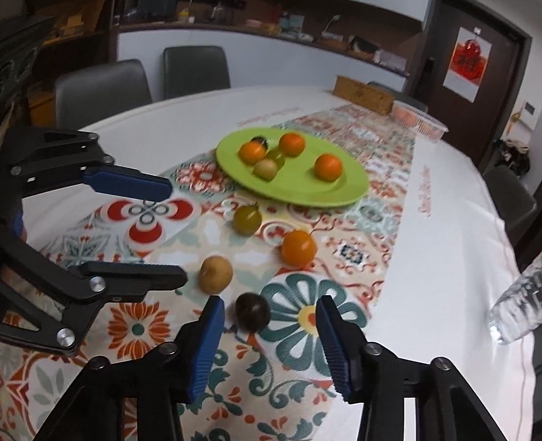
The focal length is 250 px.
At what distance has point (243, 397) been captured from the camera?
129 millimetres

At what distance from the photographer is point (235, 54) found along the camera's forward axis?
1.221 metres

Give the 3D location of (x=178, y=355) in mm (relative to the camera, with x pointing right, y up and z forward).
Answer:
(-32, -47, 73)

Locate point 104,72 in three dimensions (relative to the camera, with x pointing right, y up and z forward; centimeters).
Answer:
(-58.9, 54.1, 62.0)

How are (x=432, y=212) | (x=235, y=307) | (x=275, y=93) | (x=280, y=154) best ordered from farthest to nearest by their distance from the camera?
(x=275, y=93)
(x=432, y=212)
(x=280, y=154)
(x=235, y=307)

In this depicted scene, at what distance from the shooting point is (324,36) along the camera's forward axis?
172.6 centimetres

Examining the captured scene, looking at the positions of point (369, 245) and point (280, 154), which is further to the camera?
point (280, 154)

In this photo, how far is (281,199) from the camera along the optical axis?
10.33 inches

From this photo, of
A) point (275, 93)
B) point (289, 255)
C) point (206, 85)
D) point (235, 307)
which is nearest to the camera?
point (235, 307)

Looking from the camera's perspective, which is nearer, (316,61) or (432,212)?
(432,212)

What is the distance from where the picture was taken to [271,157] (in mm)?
322

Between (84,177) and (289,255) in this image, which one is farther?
(289,255)

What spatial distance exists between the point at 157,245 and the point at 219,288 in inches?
3.14

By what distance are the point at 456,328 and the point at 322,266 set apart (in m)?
0.168

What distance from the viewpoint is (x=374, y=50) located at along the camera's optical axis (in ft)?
5.274

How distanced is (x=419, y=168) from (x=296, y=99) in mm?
448

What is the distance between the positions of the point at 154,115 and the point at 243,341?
1.629ft

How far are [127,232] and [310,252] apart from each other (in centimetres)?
17.5

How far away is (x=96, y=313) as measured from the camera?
0.270 feet

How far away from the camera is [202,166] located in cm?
32.4

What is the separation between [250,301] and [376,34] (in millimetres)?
2362

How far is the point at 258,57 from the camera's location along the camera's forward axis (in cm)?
139.3

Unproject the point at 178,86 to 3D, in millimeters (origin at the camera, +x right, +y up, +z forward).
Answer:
(-410, 606, 946)
